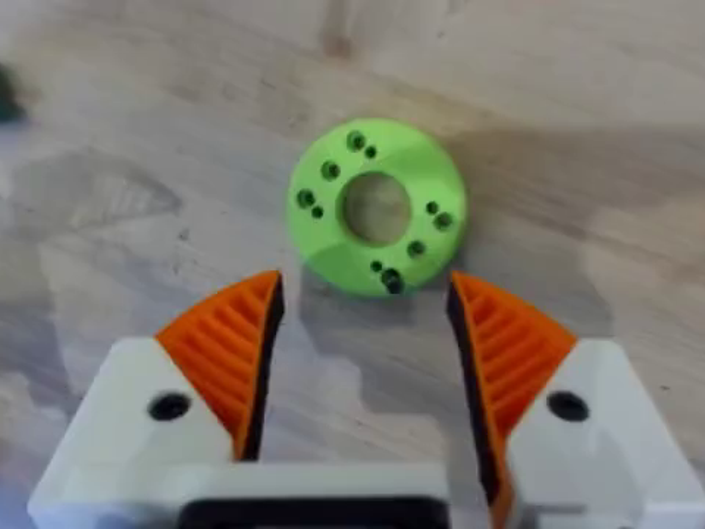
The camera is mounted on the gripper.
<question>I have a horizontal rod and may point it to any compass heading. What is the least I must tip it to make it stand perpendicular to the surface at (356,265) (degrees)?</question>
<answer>about 87 deg</answer>
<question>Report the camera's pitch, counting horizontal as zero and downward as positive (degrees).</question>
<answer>about 77 deg</answer>
